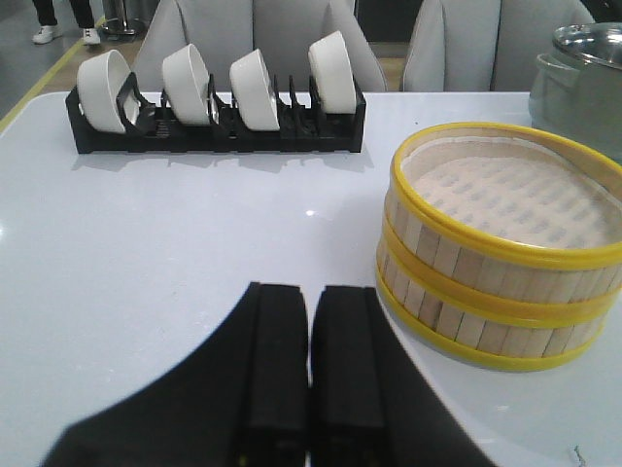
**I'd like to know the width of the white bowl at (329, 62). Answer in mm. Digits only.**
52

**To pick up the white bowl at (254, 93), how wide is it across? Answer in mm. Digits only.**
51

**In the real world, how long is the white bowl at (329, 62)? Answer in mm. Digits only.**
105

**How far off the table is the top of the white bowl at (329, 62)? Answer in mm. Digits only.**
146

